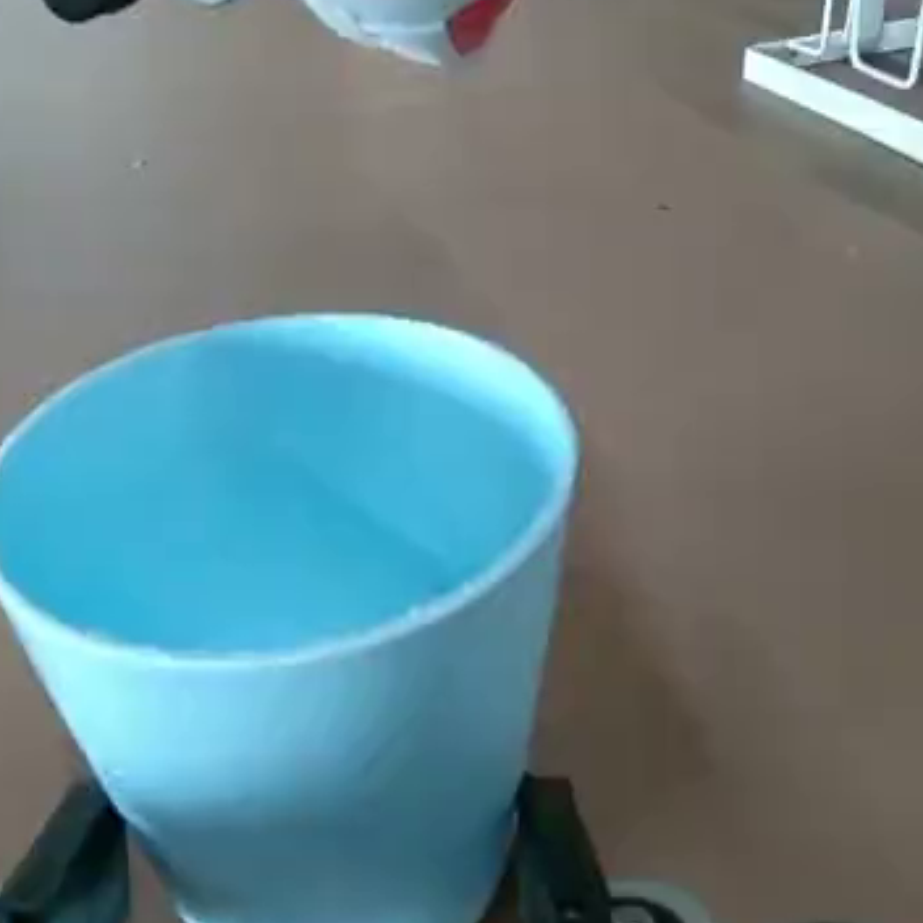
Prompt: In the wrist camera's image, what's the vertical gap between the cup at (289,617) and the gripper's pointing direction? [centimetres] Reply in plain English.
Response: Offset is 2.4 centimeters up.

Prompt: How much more must the gripper move forward for its fingers to be level with the cup at (289,617)? [centimetres] Reply in plain English.
Response: Roughly 2.5 centimeters.

Prompt: Measure the sideways offset of the cup at (289,617) from the jaws. [centimetres] Reply in plain English.
Response: About 0.8 centimeters left.

